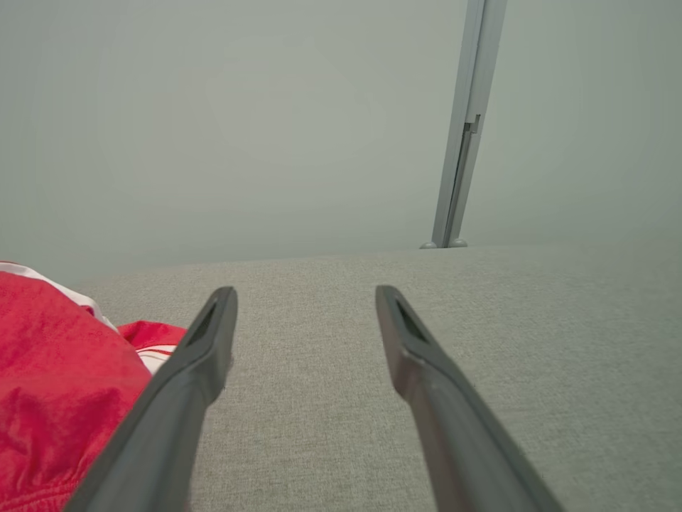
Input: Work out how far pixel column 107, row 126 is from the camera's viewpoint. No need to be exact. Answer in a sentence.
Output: Pixel column 107, row 126 lies at roughly 60 centimeters from the camera.
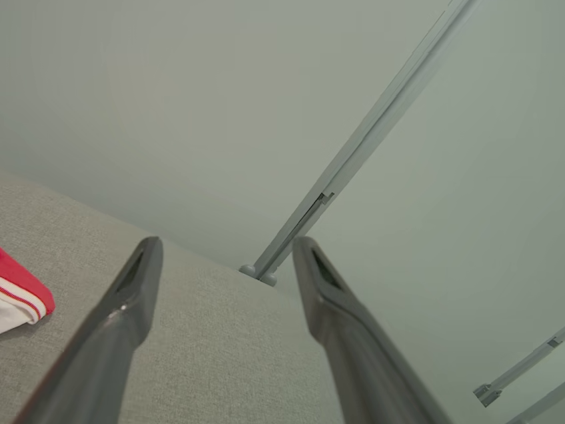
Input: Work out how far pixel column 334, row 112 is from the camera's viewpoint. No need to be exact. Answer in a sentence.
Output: Pixel column 334, row 112 lies at roughly 71 centimeters from the camera.
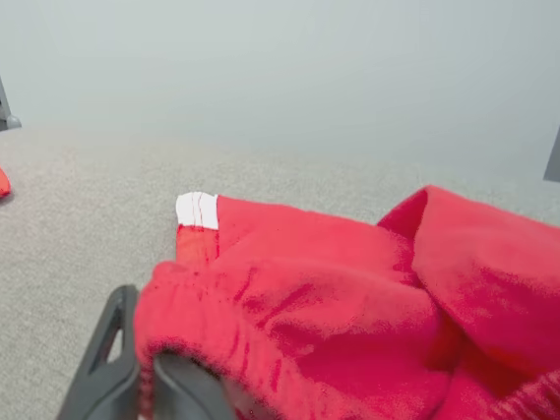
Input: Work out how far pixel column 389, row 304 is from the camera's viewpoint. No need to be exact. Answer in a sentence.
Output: Pixel column 389, row 304 lies at roughly 19 centimeters from the camera.
